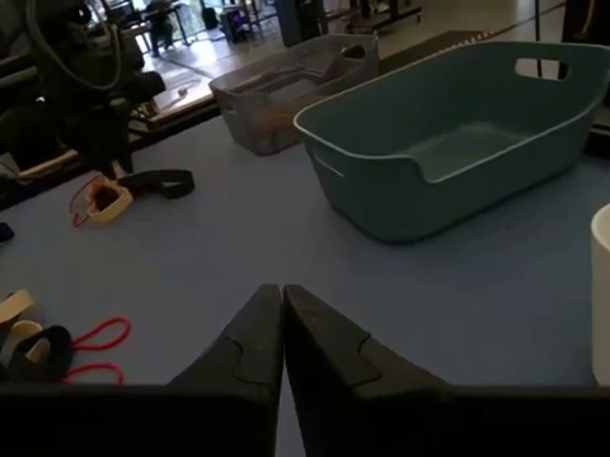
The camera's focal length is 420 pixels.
Question: Which vertical edge of the frame is the closest one to the teal basket seen at <440, 137>, left or right?
Answer: right

Question: Say the teal basket seen at <440, 137> is blown rightward. Does it drift toward the middle or the edge of the image?
Answer: the edge

